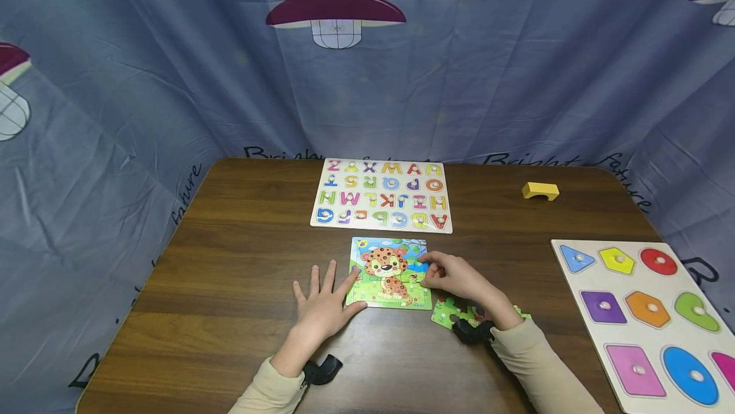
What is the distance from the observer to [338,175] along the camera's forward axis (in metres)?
0.657

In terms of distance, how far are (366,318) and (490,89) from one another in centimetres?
50.9

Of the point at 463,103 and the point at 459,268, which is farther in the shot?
the point at 463,103

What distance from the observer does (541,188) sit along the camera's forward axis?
0.603 metres

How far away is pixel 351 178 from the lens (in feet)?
2.134

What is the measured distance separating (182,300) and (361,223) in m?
0.361

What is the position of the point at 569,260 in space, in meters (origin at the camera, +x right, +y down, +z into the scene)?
(0.397, 0.111, 0.513)

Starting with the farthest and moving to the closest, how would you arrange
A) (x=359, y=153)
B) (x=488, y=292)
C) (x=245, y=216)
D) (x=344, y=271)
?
1. (x=359, y=153)
2. (x=245, y=216)
3. (x=344, y=271)
4. (x=488, y=292)

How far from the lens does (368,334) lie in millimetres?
443

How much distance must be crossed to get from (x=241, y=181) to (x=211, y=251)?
0.206m

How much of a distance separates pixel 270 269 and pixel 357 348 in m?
0.222

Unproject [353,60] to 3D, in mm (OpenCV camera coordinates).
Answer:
(-13, -278, 461)

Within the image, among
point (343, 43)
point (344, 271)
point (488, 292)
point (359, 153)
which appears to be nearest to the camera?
point (488, 292)

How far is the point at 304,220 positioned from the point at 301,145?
22.2cm

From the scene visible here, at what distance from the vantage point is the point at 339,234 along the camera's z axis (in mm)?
560

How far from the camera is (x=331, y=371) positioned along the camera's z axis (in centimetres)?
39.0

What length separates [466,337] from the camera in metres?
0.414

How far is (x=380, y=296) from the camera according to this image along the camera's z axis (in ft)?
1.574

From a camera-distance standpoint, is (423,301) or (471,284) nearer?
(471,284)

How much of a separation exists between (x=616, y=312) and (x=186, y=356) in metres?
0.711

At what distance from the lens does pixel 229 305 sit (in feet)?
1.554

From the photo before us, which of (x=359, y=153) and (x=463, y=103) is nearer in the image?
(x=463, y=103)

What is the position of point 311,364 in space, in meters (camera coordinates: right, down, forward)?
(-0.071, 0.248, 0.383)
